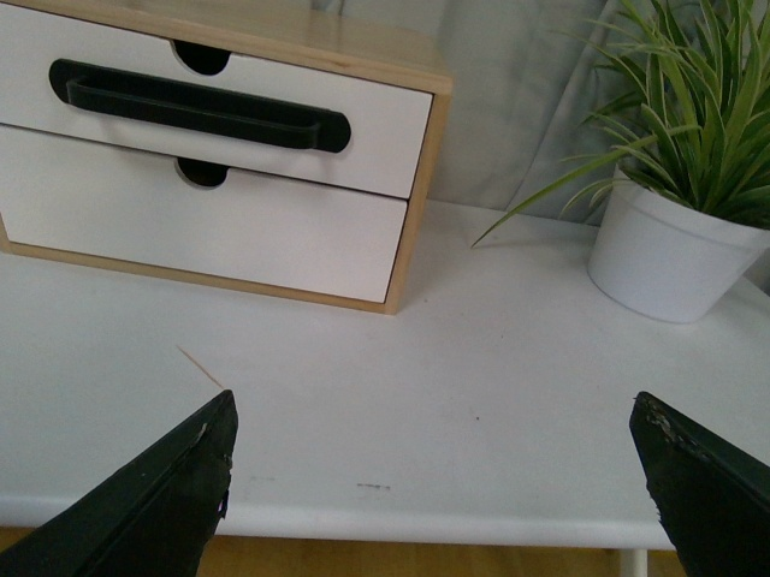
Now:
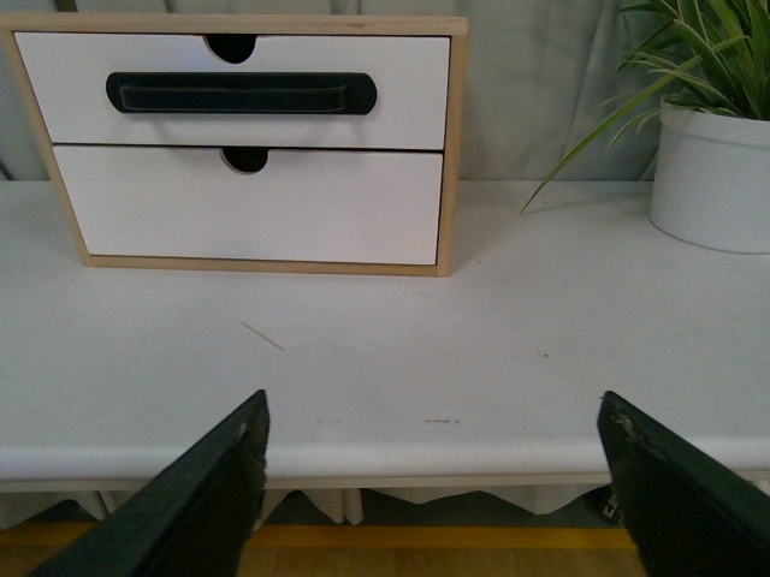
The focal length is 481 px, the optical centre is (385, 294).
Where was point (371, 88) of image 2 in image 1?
[345, 129]
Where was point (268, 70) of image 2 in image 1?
[239, 90]
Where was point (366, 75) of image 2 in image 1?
[342, 115]
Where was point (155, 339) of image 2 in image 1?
[81, 357]
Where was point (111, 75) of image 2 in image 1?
[57, 60]
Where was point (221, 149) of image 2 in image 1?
[176, 159]
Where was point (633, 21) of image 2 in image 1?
[604, 78]
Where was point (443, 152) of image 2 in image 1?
[408, 200]
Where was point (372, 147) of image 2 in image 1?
[338, 185]
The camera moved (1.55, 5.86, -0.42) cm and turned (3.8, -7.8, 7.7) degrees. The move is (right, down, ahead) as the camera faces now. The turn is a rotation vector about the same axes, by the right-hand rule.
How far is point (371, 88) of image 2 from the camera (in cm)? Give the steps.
In image 1: (345, 129)
Lens distortion: small
With the camera's turn undone = (345, 129) rotated by (-3.8, 7.8, -7.7) degrees = (391, 167)
Shift in y = 167 - 88 = 79 px
Pixels from centre = 167 - 294 = -127 px
Depth = (focal length * move down - pixels from centre * move ahead) / shift = (481 * 5.86 - (-127) * (-0.42)) / 79 = (2818.66 - 53.34) / 79 = 2765.32 / 79 = 35.0 cm
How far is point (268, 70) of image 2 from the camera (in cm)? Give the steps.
In image 1: (239, 90)
Lens distortion: small
With the camera's turn undone = (239, 90) rotated by (-3.8, 7.8, -7.7) degrees = (288, 148)
Shift in y = 148 - 70 = 78 px
Pixels from centre = 148 - 294 = -146 px
Depth = (focal length * move down - pixels from centre * move ahead) / shift = (481 * 5.86 - (-146) * (-0.42)) / 78 = (2818.66 - 61.32) / 78 = 2757.34 / 78 = 35.4 cm
